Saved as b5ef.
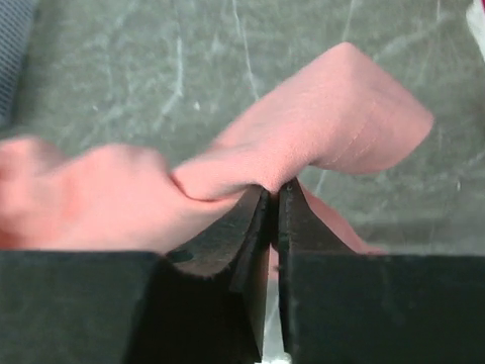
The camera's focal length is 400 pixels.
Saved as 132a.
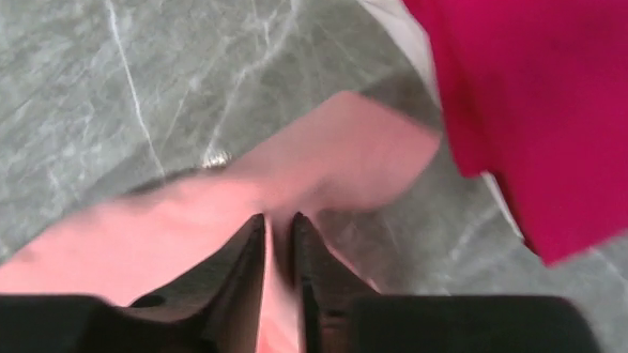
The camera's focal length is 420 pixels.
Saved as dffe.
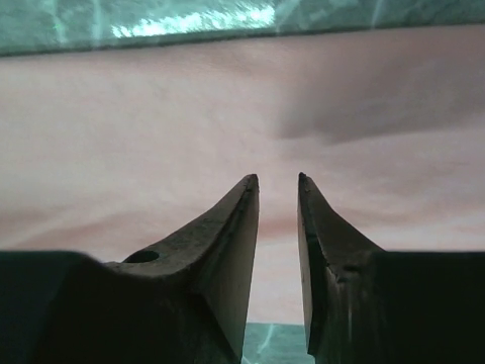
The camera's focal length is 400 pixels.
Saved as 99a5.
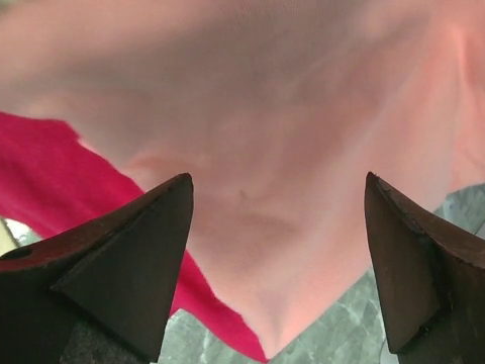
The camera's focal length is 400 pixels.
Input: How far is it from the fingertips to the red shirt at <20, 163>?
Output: 98 mm
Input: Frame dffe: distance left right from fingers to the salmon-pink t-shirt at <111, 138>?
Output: left 78 mm
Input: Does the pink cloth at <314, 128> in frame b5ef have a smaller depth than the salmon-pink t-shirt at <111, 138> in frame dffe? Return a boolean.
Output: true
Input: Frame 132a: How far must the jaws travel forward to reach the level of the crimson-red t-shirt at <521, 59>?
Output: 83 mm
